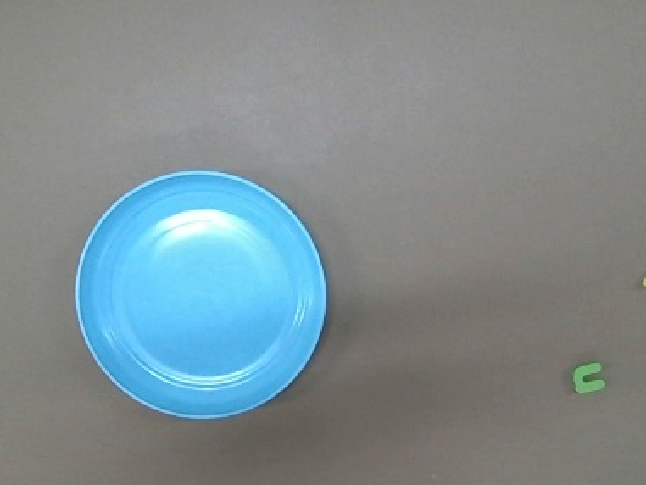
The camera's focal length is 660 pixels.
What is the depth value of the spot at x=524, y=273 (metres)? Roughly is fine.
Somewhere near 0.55 m.

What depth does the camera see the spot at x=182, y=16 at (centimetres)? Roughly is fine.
Maybe 52 cm.

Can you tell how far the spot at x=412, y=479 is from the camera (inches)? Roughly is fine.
About 22 in.

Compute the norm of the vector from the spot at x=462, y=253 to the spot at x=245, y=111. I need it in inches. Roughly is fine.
Around 8 in.

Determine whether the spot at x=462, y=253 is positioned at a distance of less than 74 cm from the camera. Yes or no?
yes

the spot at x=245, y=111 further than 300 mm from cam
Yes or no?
yes

